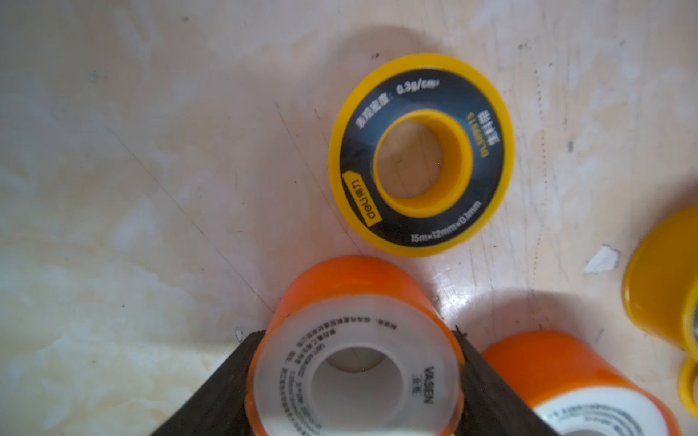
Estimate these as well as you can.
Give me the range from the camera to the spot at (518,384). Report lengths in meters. ~0.084 meters
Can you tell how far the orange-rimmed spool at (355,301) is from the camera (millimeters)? ~66 millimeters
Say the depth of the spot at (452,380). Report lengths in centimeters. ~7.0 centimeters
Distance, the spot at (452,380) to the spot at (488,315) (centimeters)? ~4.0 centimeters
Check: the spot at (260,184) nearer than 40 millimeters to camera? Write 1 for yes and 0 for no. 0
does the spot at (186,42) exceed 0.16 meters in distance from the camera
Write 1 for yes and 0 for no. 0
